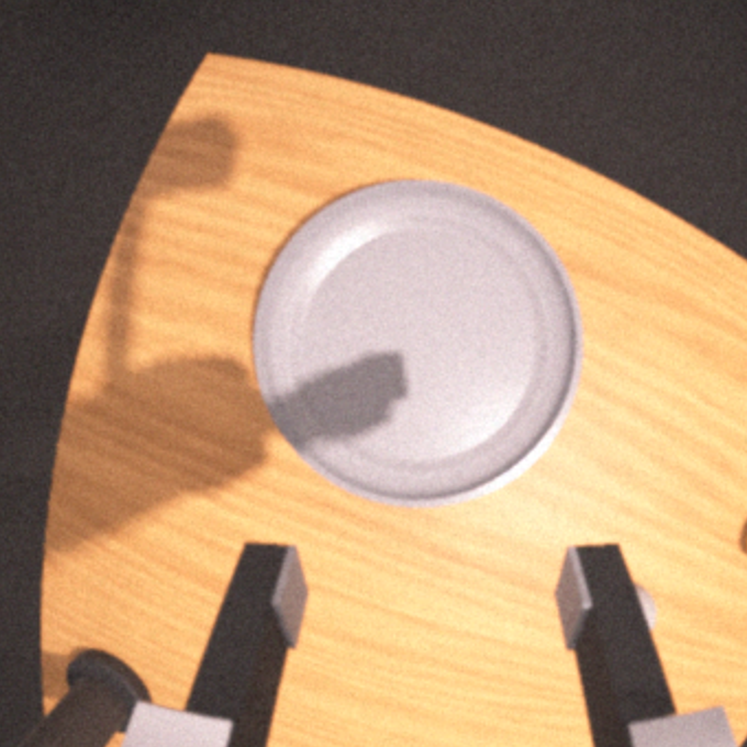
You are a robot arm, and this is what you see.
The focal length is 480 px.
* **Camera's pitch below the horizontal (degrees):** 86°
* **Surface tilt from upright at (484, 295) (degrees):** 90°
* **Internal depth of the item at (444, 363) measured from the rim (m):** 0.020m
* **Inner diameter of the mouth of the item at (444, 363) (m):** 0.196m
